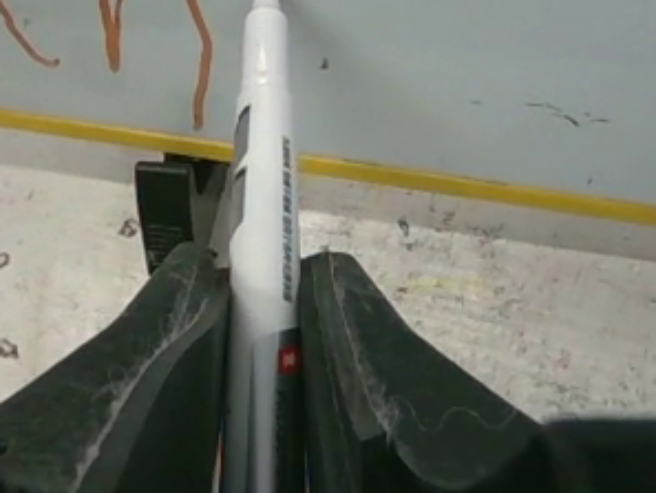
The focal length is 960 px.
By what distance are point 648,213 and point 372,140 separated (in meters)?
0.058

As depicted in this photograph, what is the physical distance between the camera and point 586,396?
219mm

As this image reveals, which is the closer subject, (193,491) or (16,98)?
(193,491)

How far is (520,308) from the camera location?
8.90 inches

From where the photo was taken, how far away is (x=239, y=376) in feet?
0.394

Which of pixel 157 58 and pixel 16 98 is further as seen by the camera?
pixel 16 98

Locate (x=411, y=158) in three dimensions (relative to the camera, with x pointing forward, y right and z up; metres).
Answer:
(0.204, 0.018, 0.019)

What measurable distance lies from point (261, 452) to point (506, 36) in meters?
0.093

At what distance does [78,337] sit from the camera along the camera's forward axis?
24.3cm

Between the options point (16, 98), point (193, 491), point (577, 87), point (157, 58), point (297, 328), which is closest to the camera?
point (193, 491)

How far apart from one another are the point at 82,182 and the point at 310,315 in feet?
0.507

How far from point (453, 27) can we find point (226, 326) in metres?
0.079

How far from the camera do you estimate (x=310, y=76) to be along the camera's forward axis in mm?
193

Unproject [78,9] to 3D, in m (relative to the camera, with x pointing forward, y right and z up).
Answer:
(0.195, -0.052, 0.050)

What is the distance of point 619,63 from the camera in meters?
0.170

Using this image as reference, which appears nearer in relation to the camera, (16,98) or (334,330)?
(334,330)

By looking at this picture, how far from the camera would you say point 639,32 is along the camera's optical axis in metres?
0.164

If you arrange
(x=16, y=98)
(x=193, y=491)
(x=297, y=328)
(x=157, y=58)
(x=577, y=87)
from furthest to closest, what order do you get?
(x=16, y=98) > (x=157, y=58) > (x=577, y=87) > (x=297, y=328) > (x=193, y=491)

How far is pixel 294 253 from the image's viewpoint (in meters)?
0.136

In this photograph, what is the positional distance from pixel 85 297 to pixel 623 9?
15.0 centimetres

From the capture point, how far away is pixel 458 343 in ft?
0.744

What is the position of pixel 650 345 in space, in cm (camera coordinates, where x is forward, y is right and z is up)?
(21.9, 7.1, -2.2)

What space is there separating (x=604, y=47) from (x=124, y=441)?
124 mm
